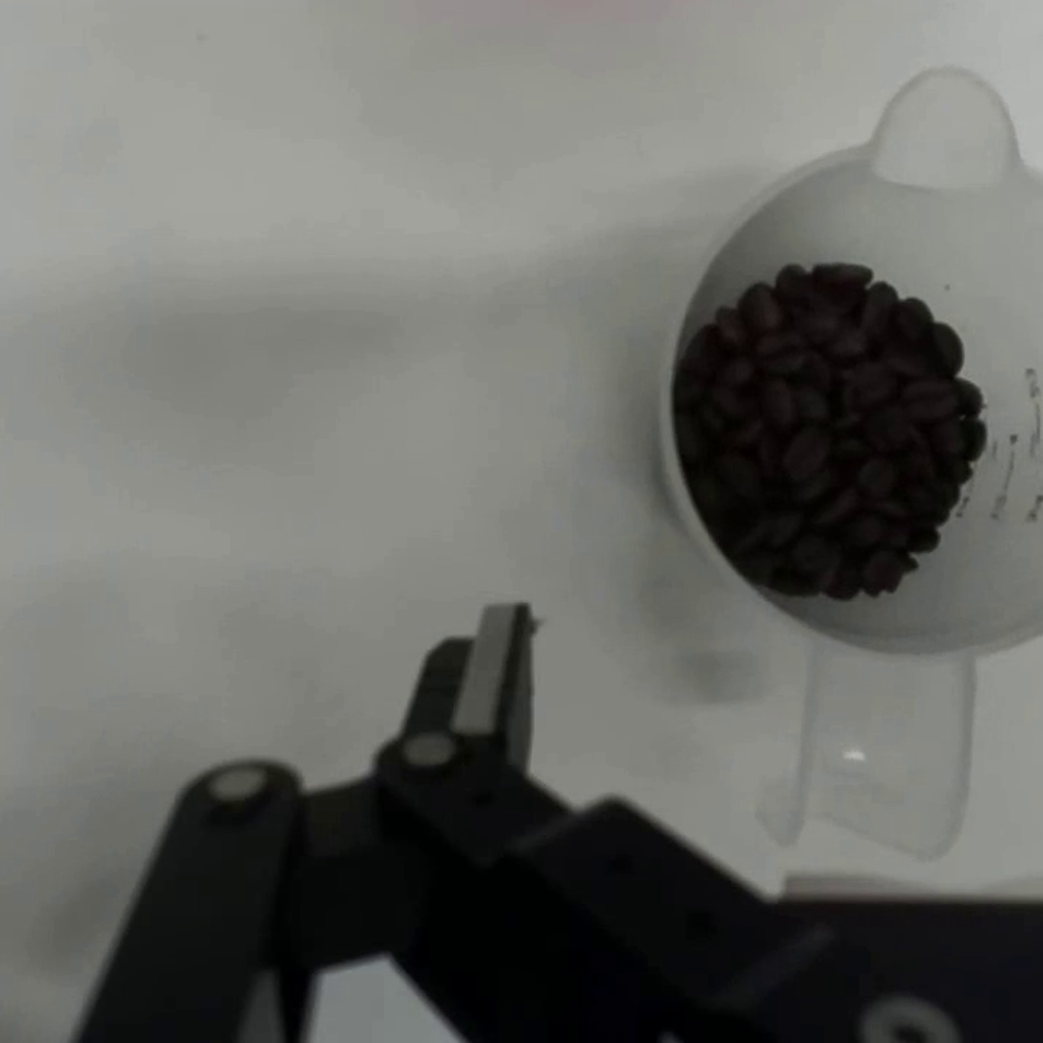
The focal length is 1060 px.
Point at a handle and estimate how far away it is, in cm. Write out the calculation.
Pixel: (888, 711)
Edge pixels: (802, 741), (970, 760)
Apparent size = sqrt((970 - 802)^2 + (760 - 741)^2) = 169 px
Physical size: about 4.2 cm
Distance = focal length * physical size / apparent size = 1060 * 4.2 / 169 = 26.3 cm
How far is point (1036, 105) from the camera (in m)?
0.27
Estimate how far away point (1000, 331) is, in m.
0.21
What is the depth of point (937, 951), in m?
0.09
